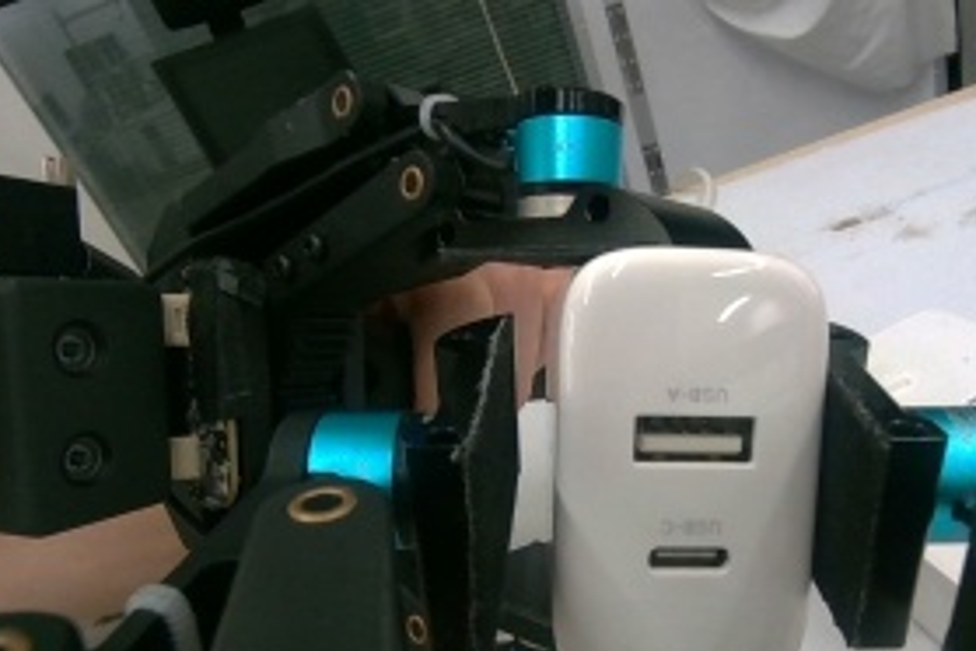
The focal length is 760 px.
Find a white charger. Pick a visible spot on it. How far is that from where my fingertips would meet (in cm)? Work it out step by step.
Where the fingertips would meet: at (643, 463), depth ≈ 11.2 cm
White charger: at (690, 365), depth ≈ 8.9 cm
Ahead = object depth - fingertip depth = 8.9 - 11.2 = -2.3 cm
Right of the fingertips ≈ 0.4 cm
Down from the fingertips ≈ -1.3 cm
Straight-line distance = sqrt(ahead^2 + right^2 + down^2) = sqrt((-2.3)^2 + 0.4^2 + (-1.3)^2) = 2.7 cm
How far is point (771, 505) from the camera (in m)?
0.092
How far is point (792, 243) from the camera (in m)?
0.431
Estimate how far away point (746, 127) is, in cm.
170.6
